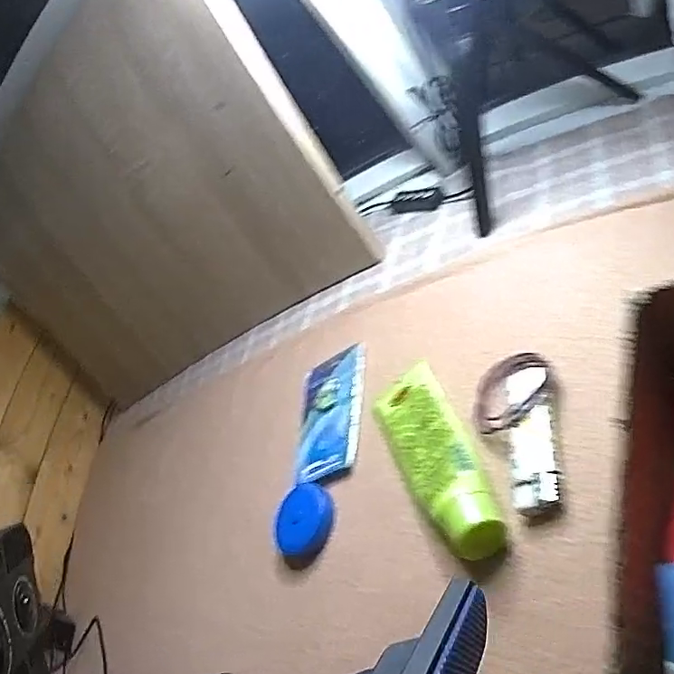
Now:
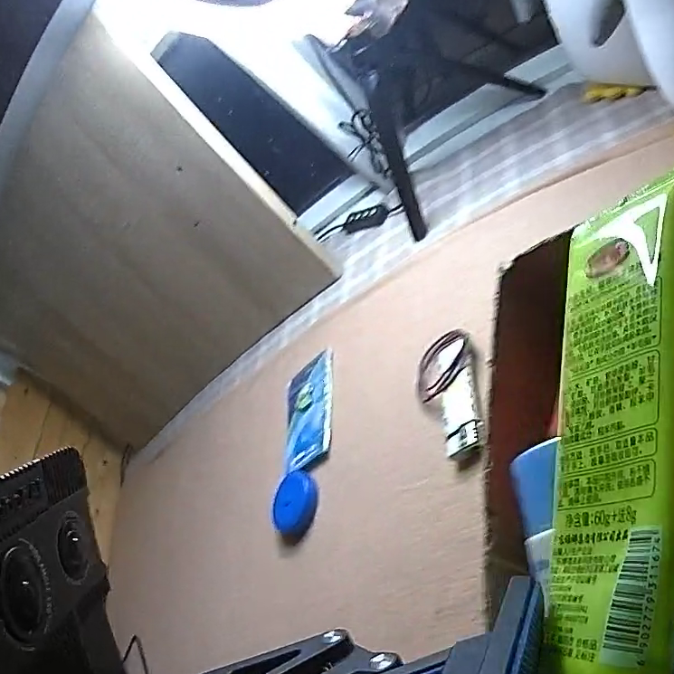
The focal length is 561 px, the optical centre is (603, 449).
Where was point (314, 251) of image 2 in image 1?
[354, 225]
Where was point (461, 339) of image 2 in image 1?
[541, 368]
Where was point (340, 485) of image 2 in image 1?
[364, 511]
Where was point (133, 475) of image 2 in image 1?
[113, 436]
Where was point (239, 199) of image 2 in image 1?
[281, 152]
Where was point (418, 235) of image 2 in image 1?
[484, 230]
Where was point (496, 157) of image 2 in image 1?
[581, 159]
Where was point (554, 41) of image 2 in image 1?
[667, 43]
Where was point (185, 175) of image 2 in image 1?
[225, 114]
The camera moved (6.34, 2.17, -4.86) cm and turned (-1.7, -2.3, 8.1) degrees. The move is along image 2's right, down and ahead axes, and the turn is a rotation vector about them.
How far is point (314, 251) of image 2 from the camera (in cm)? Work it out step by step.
Match in image 1: (354, 225)
Lens distortion: too large to triangulate
Estimated depth ≈ 47.4 cm
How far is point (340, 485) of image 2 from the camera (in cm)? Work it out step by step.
Match in image 1: (364, 511)
Lens distortion: too large to triangulate
Estimated depth ≈ 37.2 cm
